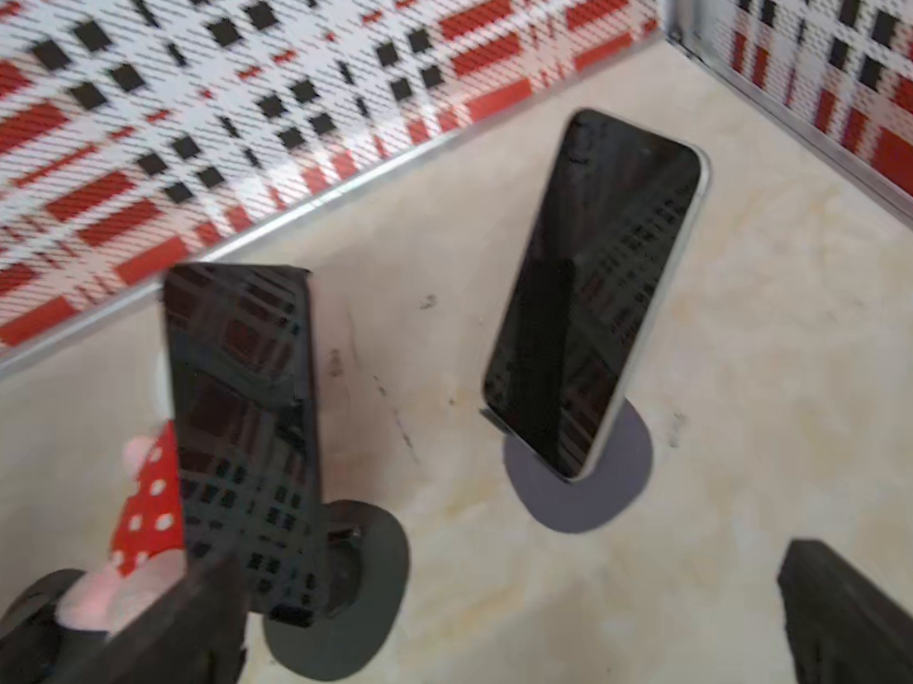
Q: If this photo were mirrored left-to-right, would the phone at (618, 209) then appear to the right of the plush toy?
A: no
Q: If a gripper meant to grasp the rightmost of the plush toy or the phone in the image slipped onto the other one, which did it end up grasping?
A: the plush toy
